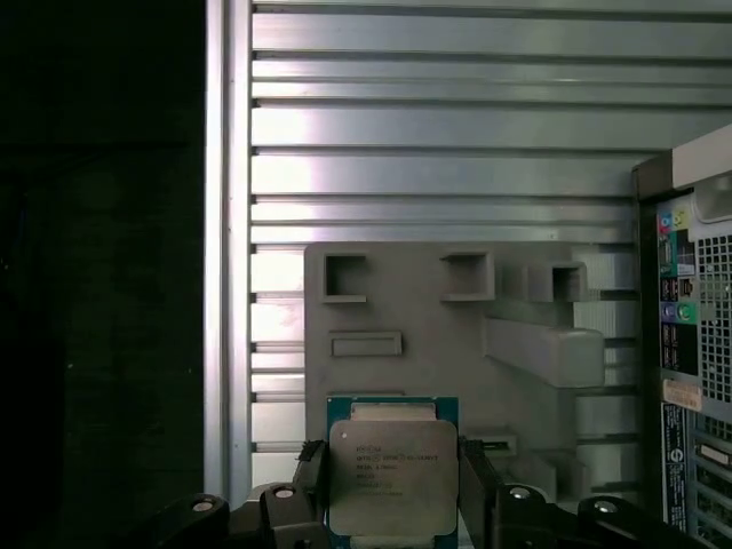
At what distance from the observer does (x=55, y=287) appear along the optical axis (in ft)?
3.822

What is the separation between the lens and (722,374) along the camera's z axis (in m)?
0.299

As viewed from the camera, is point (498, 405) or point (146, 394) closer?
point (498, 405)

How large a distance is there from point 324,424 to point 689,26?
1.481 ft

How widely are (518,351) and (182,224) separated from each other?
42.11 inches

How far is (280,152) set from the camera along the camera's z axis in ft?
1.211

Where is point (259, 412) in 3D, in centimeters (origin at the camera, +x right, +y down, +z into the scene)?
(-8.4, 10.5, 36.1)

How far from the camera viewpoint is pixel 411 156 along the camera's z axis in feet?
1.220

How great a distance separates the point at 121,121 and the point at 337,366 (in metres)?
1.124

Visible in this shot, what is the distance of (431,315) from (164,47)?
46.79 inches

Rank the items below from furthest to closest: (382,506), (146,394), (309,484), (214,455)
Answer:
1. (146,394)
2. (214,455)
3. (382,506)
4. (309,484)

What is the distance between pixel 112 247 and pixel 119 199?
12.6 cm

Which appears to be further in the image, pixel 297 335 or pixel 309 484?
pixel 297 335

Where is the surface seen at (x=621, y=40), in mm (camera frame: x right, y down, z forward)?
(218, -204, 380)

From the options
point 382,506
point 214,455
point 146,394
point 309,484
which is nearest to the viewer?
point 309,484

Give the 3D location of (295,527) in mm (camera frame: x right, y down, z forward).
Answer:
(-14, 52, 94)

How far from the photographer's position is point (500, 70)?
0.376 meters

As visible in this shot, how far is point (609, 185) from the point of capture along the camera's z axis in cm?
37.7

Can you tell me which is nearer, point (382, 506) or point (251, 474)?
point (382, 506)

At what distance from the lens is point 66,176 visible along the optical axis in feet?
3.824

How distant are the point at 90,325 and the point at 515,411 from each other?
1.156m

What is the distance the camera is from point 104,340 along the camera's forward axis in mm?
1166

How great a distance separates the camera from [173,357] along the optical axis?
1.166 meters
